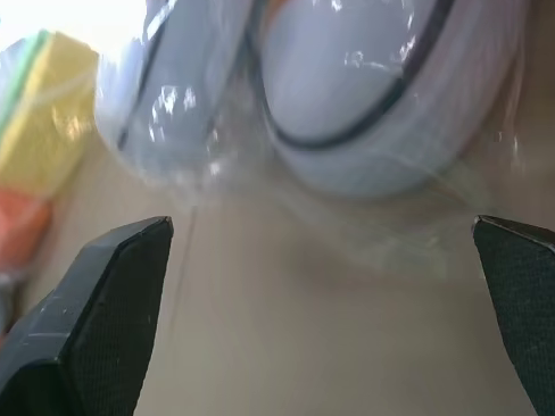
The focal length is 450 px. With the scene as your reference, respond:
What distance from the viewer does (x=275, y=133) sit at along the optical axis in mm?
126

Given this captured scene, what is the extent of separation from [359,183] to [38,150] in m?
0.31

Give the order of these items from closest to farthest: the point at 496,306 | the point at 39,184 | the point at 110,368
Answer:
the point at 110,368 < the point at 496,306 < the point at 39,184

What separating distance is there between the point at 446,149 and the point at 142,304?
77mm

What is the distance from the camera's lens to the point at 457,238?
103 mm

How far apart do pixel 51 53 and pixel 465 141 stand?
1.011 ft

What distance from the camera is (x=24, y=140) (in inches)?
13.15

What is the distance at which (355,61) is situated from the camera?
0.331ft

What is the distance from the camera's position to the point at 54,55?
31.7 centimetres

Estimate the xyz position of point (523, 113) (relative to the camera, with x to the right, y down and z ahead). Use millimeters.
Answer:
(55, -21, 100)

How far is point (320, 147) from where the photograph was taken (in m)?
0.12

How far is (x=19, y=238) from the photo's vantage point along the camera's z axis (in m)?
0.36

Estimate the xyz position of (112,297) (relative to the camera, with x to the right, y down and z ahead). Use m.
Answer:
(-0.025, 0.013, 0.067)

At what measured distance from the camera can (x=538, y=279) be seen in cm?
7.7

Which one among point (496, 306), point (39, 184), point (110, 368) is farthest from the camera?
point (39, 184)

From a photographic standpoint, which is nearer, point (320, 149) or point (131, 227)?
point (131, 227)

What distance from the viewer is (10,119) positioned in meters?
0.33

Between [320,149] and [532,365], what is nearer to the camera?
[532,365]

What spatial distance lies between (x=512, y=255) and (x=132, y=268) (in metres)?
0.07

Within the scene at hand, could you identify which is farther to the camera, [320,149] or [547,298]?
[320,149]

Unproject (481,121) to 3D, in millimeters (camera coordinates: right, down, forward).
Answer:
(49, -21, 107)

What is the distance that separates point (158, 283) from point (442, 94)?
0.243 ft

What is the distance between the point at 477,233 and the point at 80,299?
0.08 metres
